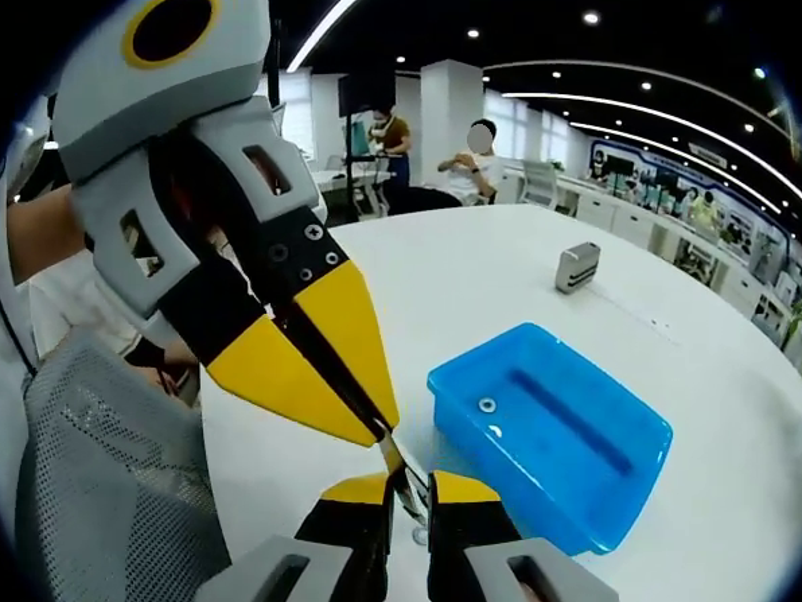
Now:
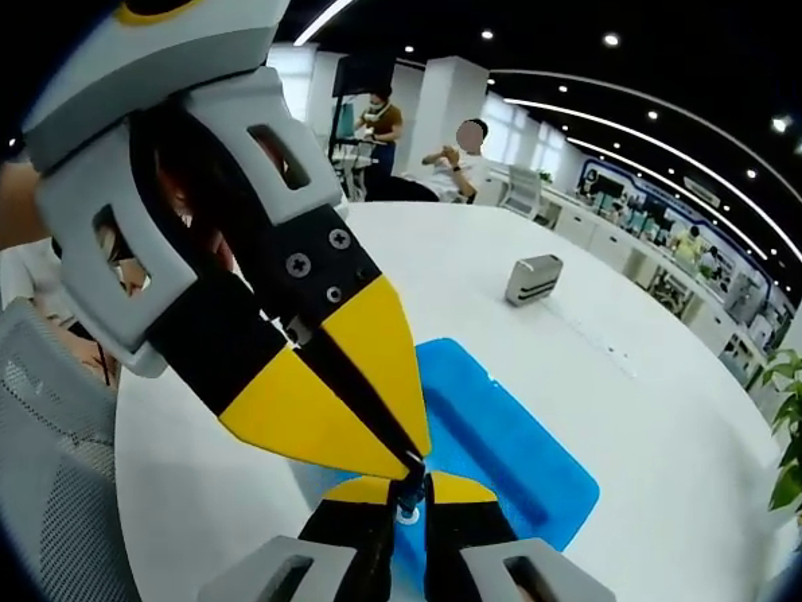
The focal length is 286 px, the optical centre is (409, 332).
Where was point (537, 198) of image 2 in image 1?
[554, 189]
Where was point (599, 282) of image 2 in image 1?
[631, 261]
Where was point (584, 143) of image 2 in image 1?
[587, 125]
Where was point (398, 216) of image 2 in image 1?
[437, 223]
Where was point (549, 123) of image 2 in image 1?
[550, 111]
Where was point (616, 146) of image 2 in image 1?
[619, 123]
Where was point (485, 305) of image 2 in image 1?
[537, 295]
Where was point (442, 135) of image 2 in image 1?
[449, 139]
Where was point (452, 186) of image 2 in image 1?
[472, 189]
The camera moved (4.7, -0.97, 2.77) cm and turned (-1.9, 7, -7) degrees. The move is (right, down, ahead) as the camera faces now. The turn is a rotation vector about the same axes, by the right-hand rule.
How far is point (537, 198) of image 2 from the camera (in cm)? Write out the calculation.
Same point in image 1: (554, 189)
Lens distortion: too large to triangulate
Depth: about 209.9 cm
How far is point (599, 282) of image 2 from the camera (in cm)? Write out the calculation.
Same point in image 1: (631, 261)
Lens distortion: too large to triangulate
Depth: about 58.5 cm
